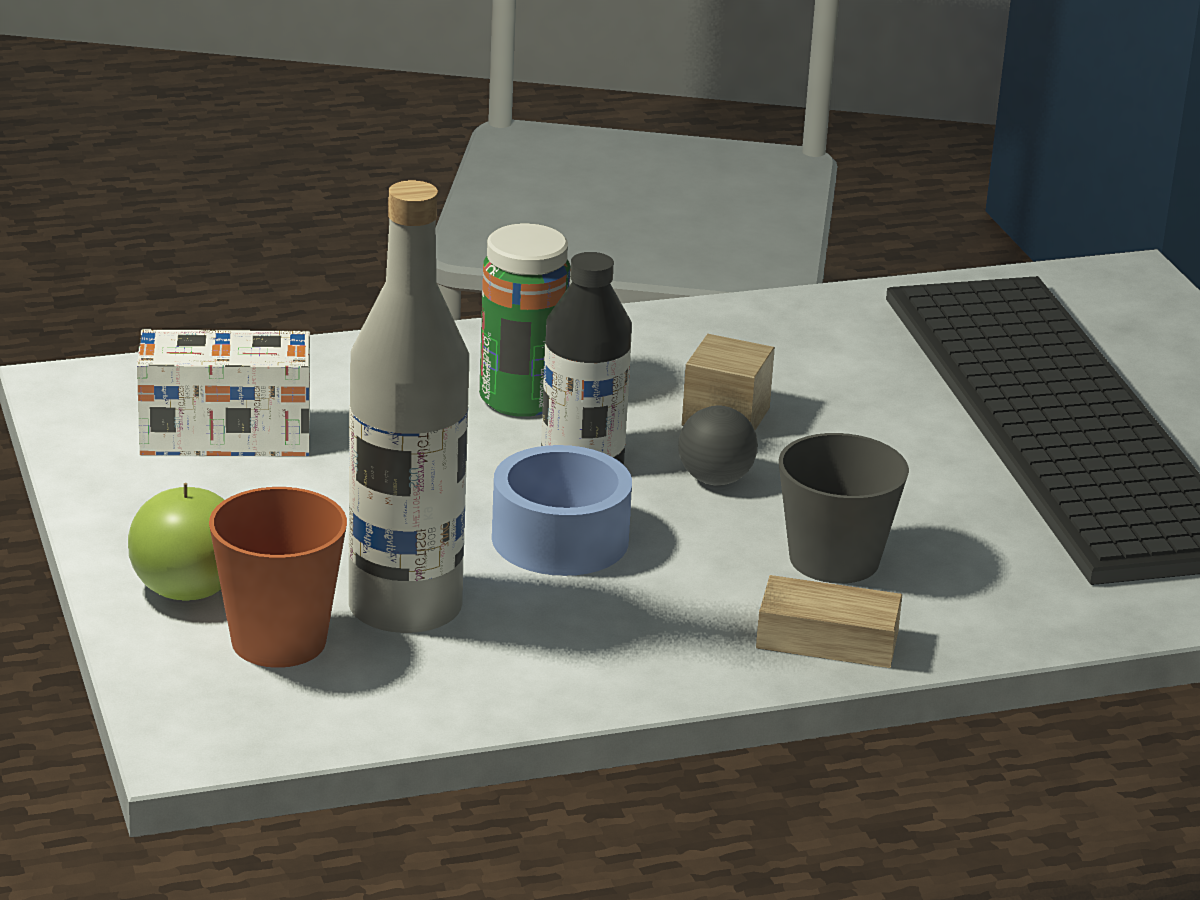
1. Which object, the bottle at (587, 362) or the point at (710, 282), has more distance to the camera?
The point at (710, 282) is farther.
2. What's the range from the camera to the keyboard at (1062, 425)?
The keyboard at (1062, 425) sits about 2.29 m away.
3. How far from the camera would you say the block at (829, 621) is?
Maybe 2.02 m.
4. Range to the point at (612, 559)?
Roughly 2.12 m.
5. The point at (911, 266) vs the point at (191, 570): how much deeper into the scene is the first?
That's about 2.49 m.
6. So how far away from us is the point at (36, 86) in this picture?
4.93 m or so.
7. How far is it from the keyboard at (1062, 425) over to the block at (829, 621)?
approx 0.36 m
8. distance camera the point at (904, 315)
About 2.45 m.
